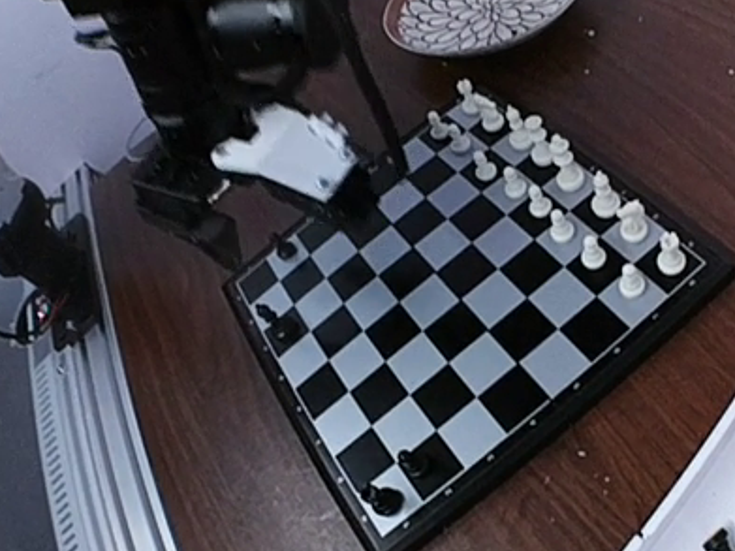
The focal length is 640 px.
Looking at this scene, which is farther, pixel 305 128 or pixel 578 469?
pixel 305 128

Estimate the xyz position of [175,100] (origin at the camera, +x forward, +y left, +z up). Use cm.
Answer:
(32.4, 10.4, 9.3)

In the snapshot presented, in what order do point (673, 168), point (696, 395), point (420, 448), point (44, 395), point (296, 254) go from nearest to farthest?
point (696, 395) → point (420, 448) → point (673, 168) → point (296, 254) → point (44, 395)

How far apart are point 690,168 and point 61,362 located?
609 mm

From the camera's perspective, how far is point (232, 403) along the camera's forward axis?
48.0 cm

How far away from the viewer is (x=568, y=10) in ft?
1.83

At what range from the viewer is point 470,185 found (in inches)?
18.34

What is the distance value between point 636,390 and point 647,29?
340 mm

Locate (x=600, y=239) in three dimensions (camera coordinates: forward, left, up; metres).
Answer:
(0.391, -0.149, 0.024)

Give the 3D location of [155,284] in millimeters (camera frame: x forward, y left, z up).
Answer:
(604, 208, -8)

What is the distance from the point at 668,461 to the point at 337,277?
267 mm

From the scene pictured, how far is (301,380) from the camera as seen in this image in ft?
1.45

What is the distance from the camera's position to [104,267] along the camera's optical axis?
2.191 feet

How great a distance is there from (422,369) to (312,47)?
0.693ft

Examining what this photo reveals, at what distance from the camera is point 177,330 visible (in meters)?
0.55

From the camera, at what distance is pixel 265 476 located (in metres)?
0.43

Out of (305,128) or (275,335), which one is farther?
(275,335)

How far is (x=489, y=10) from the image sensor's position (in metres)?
0.59

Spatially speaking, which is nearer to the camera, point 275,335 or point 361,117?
point 275,335

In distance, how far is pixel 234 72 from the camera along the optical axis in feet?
1.00

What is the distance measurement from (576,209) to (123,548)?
429 mm

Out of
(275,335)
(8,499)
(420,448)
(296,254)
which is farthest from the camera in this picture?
(8,499)

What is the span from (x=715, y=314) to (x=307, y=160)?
0.26 meters
